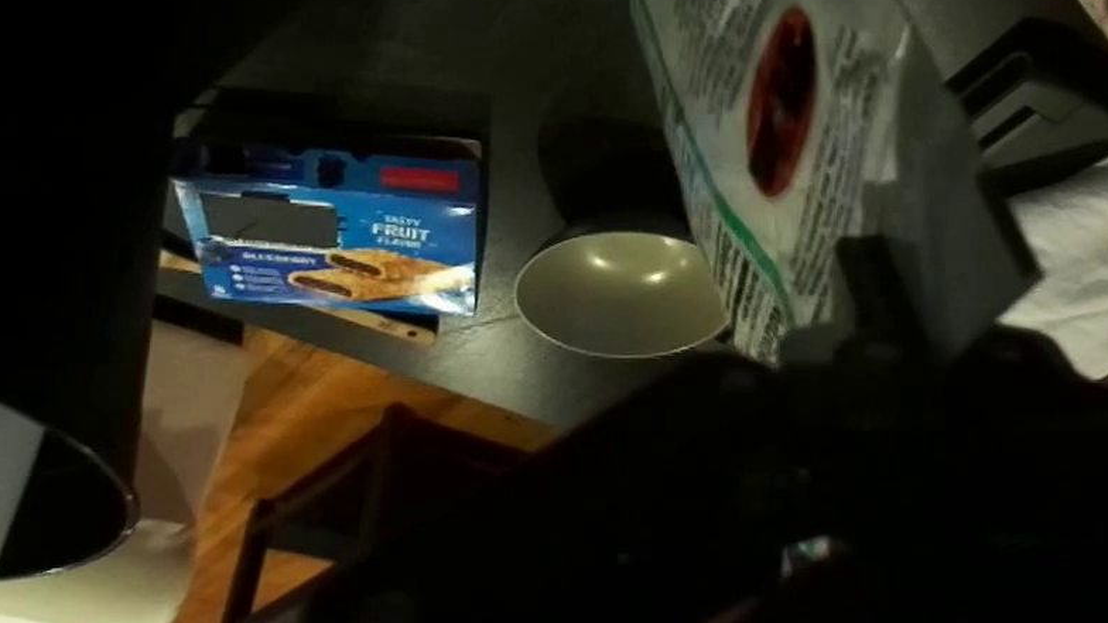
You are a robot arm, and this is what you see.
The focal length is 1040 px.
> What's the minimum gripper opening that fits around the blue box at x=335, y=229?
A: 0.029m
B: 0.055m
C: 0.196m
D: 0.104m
C: 0.196m
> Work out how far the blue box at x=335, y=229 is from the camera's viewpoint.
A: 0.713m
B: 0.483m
A: 0.713m
